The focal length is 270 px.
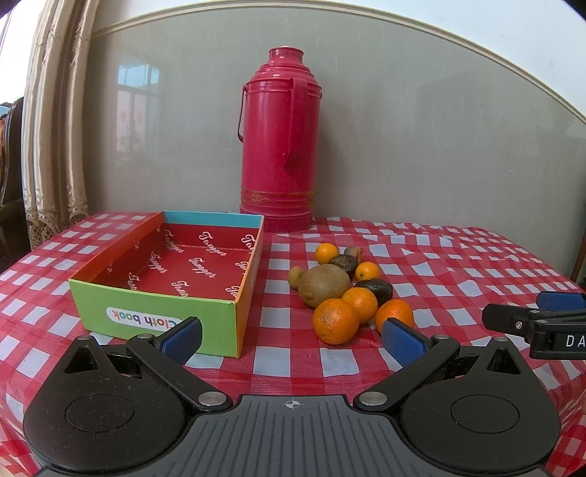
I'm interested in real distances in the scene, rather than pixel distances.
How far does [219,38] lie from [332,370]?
0.706 metres

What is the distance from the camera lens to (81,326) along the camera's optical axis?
0.213 m

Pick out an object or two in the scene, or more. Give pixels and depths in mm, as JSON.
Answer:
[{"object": "tall red thermos flask", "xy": [280, 139], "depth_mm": 444}, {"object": "brown kiwi", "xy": [324, 285], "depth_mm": 277}, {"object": "small greenish fruit", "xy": [296, 277], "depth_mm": 322}, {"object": "open cardboard box", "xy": [161, 316], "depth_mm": 196}]

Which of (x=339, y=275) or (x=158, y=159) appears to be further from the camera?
(x=158, y=159)

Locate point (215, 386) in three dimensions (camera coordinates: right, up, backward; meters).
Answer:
(-0.058, -0.100, -0.184)

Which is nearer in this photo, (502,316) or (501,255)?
(502,316)

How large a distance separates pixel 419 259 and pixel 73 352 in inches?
18.30

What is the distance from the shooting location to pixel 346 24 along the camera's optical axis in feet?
1.579

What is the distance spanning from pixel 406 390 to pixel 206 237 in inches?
15.71

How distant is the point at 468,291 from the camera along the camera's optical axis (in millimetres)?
340

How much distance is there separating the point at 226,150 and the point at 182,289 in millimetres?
411

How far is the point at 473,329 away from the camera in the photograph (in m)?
0.259

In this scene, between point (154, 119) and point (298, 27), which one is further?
point (154, 119)

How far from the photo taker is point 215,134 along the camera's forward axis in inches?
23.01

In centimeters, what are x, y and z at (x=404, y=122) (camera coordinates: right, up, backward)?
(27.4, 32.3, -57.8)

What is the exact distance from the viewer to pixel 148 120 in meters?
0.560

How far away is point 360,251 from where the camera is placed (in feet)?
1.297

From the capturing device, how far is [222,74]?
0.529 meters
